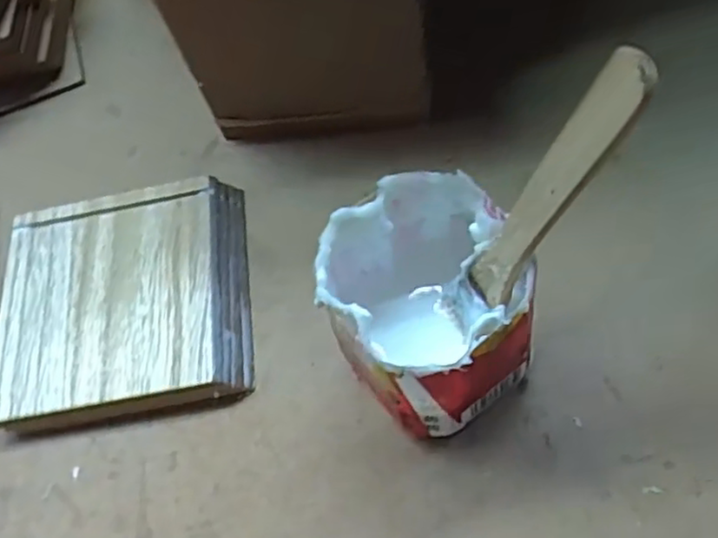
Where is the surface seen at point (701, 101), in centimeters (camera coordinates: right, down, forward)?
(16.0, -7.8, 32.3)

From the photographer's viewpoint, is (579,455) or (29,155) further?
(29,155)

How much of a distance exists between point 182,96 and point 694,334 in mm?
285

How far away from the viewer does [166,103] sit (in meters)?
0.390

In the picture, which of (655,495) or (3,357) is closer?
(655,495)

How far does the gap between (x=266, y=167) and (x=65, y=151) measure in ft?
0.396

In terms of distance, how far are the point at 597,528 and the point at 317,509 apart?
10.4cm

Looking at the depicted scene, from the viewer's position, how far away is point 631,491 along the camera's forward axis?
0.253m

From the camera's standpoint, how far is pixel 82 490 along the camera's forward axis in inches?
11.48

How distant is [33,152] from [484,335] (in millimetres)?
303

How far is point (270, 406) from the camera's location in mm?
295

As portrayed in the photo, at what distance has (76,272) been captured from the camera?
0.328 m

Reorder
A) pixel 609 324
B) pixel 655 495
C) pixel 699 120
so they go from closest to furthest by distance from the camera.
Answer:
pixel 655 495
pixel 609 324
pixel 699 120

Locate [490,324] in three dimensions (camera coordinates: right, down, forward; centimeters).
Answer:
(4.1, 1.7, 21.6)

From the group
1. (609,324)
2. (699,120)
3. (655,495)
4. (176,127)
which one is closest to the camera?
(655,495)

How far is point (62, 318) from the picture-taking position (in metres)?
0.316

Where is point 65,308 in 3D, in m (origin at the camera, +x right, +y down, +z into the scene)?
(-0.135, 0.018, 0.319)

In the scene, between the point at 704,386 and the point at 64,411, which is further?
the point at 64,411

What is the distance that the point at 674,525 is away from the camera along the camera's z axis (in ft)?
0.805

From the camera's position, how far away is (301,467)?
28.0cm

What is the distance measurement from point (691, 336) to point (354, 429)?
0.458 feet

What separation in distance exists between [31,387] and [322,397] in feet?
0.417

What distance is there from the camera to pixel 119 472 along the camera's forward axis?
29.3cm
